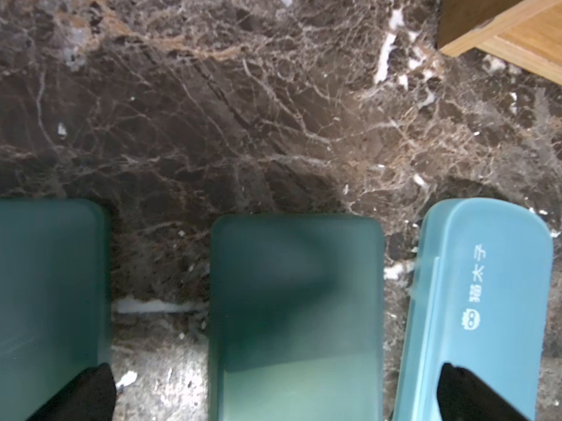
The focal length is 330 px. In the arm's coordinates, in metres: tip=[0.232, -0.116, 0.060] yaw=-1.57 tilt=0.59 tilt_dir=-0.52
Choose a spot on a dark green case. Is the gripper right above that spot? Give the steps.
Dark green case: at (293, 299)
Where the gripper would land: (263, 351)
Error right in the picture ≈ 0.012 m
Error up in the picture ≈ 0.017 m
Picture right, in the arm's axes = (cos(yaw), sin(yaw)) = (cos(-1.57), sin(-1.57)) = (0.001, -1.000)
Picture up, in the arm's axes = (-sin(yaw), cos(yaw)) = (1.000, 0.001)
Move = error right × picture right + error up × picture up = 0.012 × (0.001, -1.000) + 0.017 × (1.000, 0.001) = (0.017, -0.012) m
Target = tip + move = (0.232, -0.116) + (0.017, -0.012) = (0.249, -0.128) m
Distance to move = √(0.017² + (-0.012)²) = 0.021 m
Lined up (within 0.02 m)? 0.021 ≥ 0.02, so no
